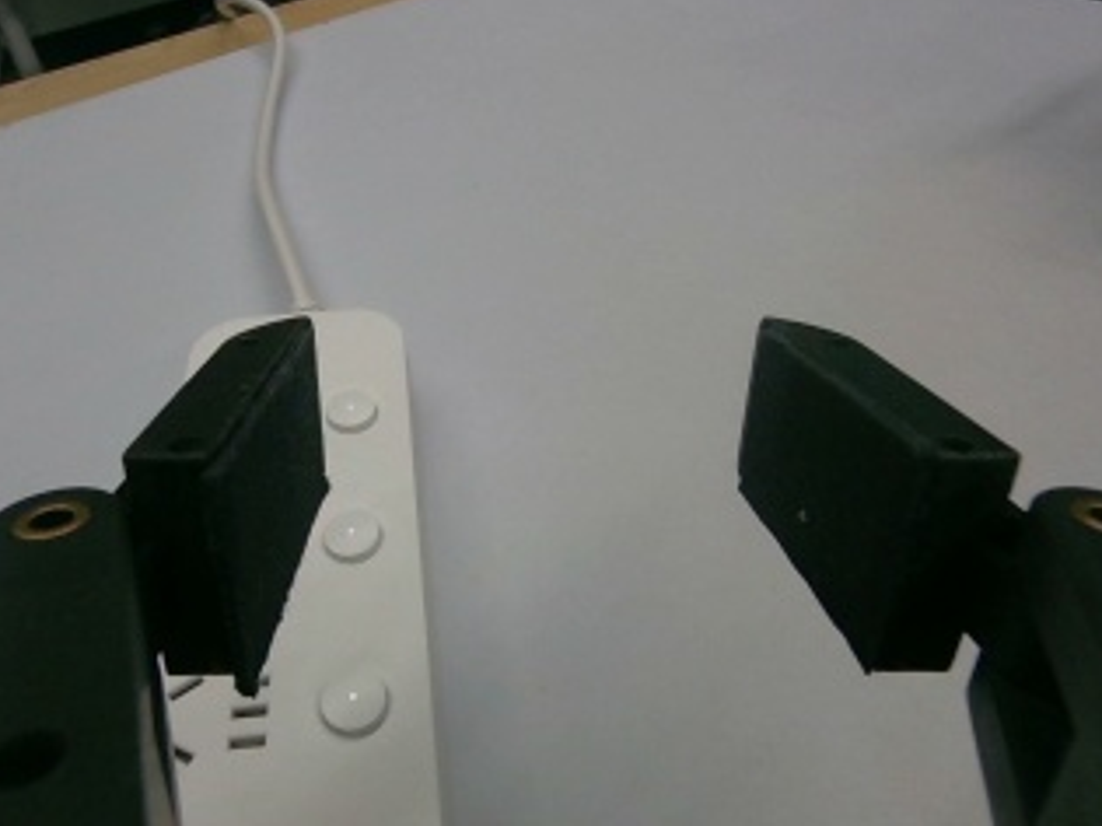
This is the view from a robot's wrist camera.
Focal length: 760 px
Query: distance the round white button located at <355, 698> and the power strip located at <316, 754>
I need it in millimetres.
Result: 13 mm.
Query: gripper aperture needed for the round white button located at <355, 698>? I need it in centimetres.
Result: 1.4 cm.
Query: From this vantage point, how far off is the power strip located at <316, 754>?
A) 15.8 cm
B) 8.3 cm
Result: A
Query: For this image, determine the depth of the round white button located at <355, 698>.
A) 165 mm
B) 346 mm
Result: A
